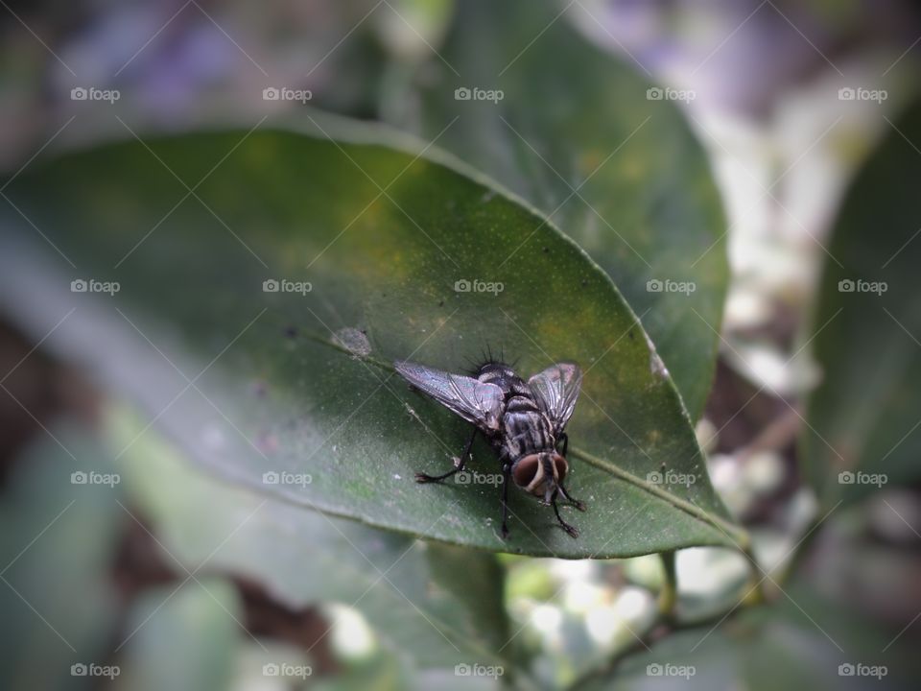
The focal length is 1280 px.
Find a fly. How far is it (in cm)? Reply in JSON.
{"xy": [511, 424], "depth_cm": 6.0}
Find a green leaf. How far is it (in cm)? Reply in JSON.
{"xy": [318, 558], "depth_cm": 7.5}
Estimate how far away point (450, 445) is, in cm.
5.9
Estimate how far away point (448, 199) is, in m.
0.057
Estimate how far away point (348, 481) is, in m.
0.057
